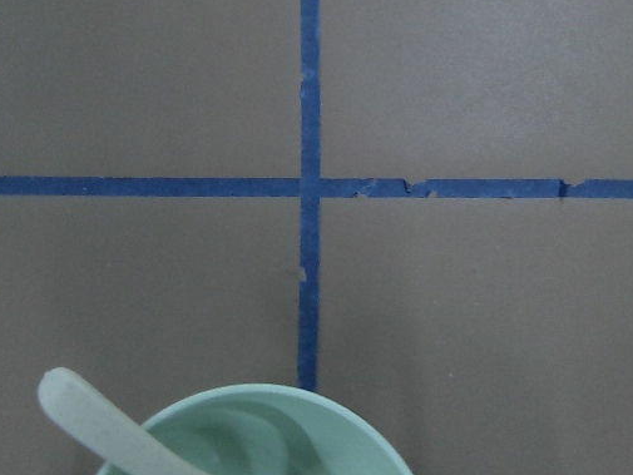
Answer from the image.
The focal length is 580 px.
(1) the depth at the point at x=488, y=216? Answer in a sentence.
Solution: The point at x=488, y=216 lies at roughly 28.4 centimeters from the camera.
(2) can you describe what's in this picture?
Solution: it's a view of a plain grey-brown surface with strips of blue tape crossing on it. at the bottom there's part of a pale mint green bowl or cup, with a whitish handle sticking out over its rim.
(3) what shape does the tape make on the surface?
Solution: the strips cross at right angles, like a plus sign.
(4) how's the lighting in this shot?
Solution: it's fairly dim and flat, with no strong shadows.
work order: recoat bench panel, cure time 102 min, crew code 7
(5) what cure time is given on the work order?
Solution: 102 min
(6) Find the depth of the spoon at x=168, y=469. Answer in a sentence.
Solution: The image puts the spoon at x=168, y=469 at a depth of 21.8 centimeters.
